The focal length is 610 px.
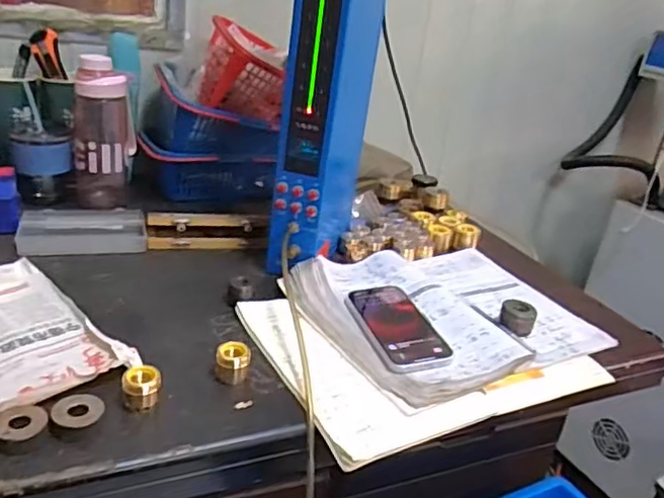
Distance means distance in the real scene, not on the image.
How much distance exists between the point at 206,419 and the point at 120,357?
4.25 inches

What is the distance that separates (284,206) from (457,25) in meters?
0.654

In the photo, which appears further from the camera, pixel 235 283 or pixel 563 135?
pixel 563 135

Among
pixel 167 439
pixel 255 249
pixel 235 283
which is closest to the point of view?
pixel 167 439

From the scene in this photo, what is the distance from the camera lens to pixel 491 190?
1346 mm

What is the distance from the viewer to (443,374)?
24.41 inches

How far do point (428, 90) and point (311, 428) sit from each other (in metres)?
0.850

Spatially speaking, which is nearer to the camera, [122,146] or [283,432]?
[283,432]

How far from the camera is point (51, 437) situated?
47.8 cm

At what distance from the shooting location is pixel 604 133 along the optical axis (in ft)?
4.744

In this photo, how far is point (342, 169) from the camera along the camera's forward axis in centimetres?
86.7

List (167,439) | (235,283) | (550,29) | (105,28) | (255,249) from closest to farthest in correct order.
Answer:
(167,439) → (235,283) → (255,249) → (105,28) → (550,29)

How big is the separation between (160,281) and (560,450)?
4.078 ft

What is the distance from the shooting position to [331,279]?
2.478 ft

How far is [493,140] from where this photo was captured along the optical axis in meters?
1.321

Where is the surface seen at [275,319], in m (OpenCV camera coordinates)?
(-0.062, 0.078, 0.681)

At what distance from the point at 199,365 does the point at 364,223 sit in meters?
0.409

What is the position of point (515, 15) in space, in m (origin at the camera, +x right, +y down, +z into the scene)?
(0.367, -0.466, 1.226)

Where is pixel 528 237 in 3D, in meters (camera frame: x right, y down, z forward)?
(0.472, -0.028, 1.469)

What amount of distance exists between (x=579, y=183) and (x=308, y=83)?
963mm

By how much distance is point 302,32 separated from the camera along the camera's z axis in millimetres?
663

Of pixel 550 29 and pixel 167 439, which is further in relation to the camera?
pixel 550 29

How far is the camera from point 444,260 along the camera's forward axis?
89.8 cm
